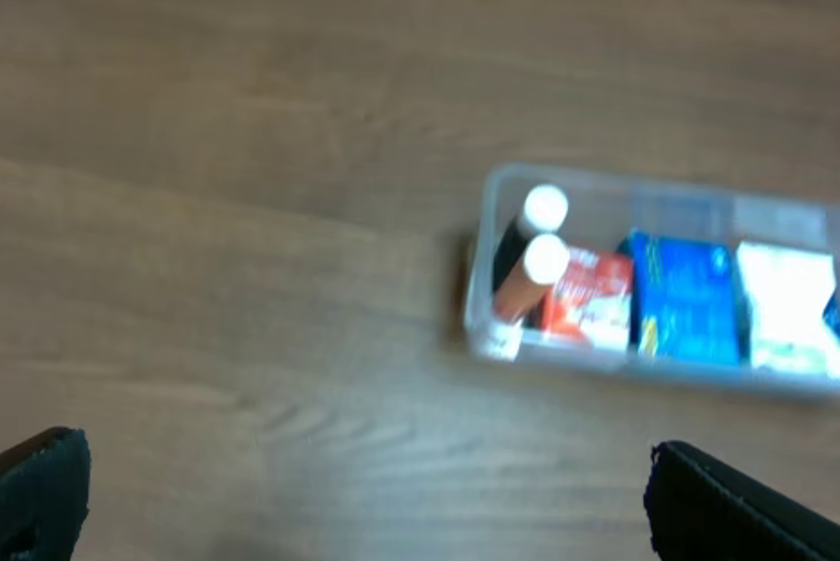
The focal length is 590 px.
> What's the forward offset of the container at (x=619, y=202) from the fingertips along the tool axis?
0.359 m
> What's the forward offset of the white cap at (x=547, y=257) from the fingertips along the tool axis?
0.254 m
> How far left or right should I steer the arm to line up with the container at (x=619, y=202)?
Right by 0.197 m
> hmm, the white cap at (x=547, y=257)... left of my hand or right?
Right
